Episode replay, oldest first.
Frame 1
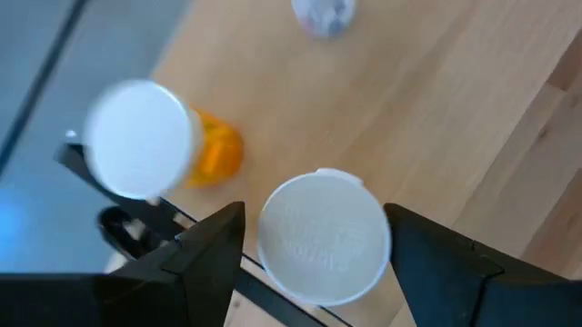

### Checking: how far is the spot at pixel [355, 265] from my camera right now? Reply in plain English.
The camera sees the spot at pixel [355, 265] at a depth of 0.090 meters.

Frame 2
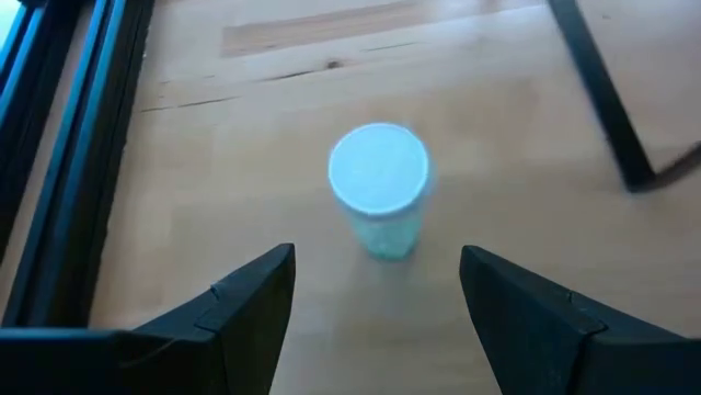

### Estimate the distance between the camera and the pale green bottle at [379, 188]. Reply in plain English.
Looking through the camera, the pale green bottle at [379, 188] is about 0.094 meters away.

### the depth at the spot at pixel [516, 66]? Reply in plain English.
The camera sees the spot at pixel [516, 66] at a depth of 0.180 meters.

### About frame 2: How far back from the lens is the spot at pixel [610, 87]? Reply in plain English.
The spot at pixel [610, 87] sits 0.168 meters from the camera.

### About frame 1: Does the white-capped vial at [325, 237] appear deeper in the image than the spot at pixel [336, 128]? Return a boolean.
False

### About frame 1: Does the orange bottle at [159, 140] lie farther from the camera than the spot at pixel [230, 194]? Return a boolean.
False

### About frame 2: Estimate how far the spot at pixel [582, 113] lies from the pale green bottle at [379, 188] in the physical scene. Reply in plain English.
A straight line from the pale green bottle at [379, 188] to the spot at pixel [582, 113] would be 0.129 meters long.

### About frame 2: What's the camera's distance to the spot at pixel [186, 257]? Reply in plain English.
From where the picture was taken, the spot at pixel [186, 257] is about 0.167 meters away.

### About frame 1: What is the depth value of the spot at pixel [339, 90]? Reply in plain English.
Measured from the camera, the spot at pixel [339, 90] is 0.168 meters away.

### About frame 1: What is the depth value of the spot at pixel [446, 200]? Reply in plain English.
The camera sees the spot at pixel [446, 200] at a depth of 0.156 meters.

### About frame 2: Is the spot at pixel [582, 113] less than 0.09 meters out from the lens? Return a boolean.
False

